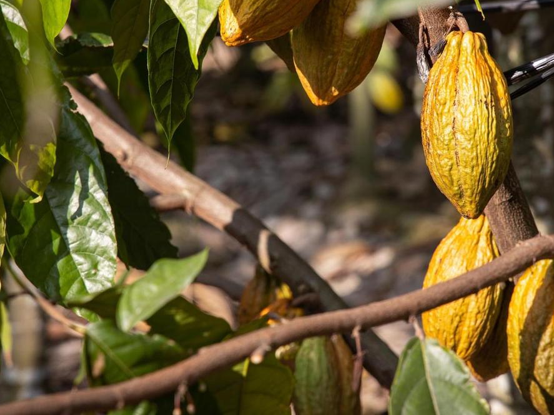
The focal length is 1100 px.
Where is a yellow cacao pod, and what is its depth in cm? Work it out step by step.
Pixel: (467, 123)
Opposite edges: (464, 33), (470, 217)
Size in the image = √((470 - 464)² + (217 - 33)²) = 184 px
Physical size ≈ 16.2 cm
Depth = focal length × physical size / size in the image = 1100 × 16.2 / 184 = 96.8 cm
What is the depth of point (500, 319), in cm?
111.7
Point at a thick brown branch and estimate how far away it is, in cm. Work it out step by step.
Pixel: (228, 223)
Opposite edges: (69, 85), (395, 359)
Size in the image = √((395 - 69)² + (359 - 85)²) = 426 px
Physical size ≈ 54.6 cm
Depth = focal length × physical size / size in the image = 1100 × 54.6 / 426 = 141.0 cm
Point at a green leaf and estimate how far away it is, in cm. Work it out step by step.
Pixel: (68, 220)
Opposite edges: (59, 299), (79, 114)
Size in the image = √((79 - 59)² + (299 - 114)²) = 186 px
Physical size ≈ 18.6 cm
Depth = focal length × physical size / size in the image = 1100 × 18.6 / 186 = 110.0 cm
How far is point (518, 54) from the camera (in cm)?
187.8
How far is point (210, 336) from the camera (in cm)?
96.7
